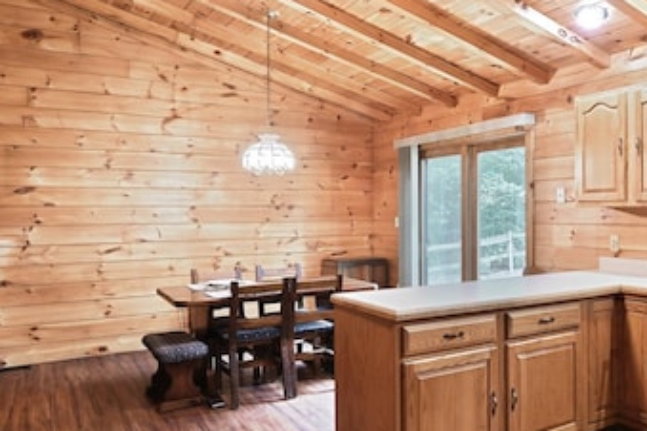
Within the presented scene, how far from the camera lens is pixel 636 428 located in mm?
3084

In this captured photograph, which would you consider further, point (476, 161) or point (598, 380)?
point (476, 161)

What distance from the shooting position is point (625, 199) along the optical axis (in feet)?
11.4

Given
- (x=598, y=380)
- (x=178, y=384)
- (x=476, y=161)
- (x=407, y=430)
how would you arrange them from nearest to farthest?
(x=407, y=430) < (x=598, y=380) < (x=178, y=384) < (x=476, y=161)

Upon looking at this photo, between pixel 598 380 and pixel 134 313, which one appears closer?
pixel 598 380

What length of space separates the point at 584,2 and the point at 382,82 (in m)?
2.58

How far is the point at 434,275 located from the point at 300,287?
93.8 inches

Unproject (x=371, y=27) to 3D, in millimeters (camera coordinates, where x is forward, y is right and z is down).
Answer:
(4557, 374, -1399)

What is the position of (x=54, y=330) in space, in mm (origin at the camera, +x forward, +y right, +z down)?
(5612, -2259, 993)

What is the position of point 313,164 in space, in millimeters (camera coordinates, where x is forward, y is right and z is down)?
(6658, -70, -542)

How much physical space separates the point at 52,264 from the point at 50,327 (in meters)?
0.54

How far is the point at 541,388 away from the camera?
2888 millimetres

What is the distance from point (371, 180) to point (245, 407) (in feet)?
11.3

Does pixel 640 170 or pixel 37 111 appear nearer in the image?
pixel 640 170

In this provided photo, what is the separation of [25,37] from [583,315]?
4968 mm

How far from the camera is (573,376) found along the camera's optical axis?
9.83 feet

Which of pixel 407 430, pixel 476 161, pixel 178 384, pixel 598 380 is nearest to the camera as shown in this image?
pixel 407 430

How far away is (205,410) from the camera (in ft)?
13.5

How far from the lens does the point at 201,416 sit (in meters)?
4.01

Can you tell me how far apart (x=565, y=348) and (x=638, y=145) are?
132cm

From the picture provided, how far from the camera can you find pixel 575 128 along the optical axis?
154 inches

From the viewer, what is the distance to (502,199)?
5141 millimetres

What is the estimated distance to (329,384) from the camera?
4.64 m
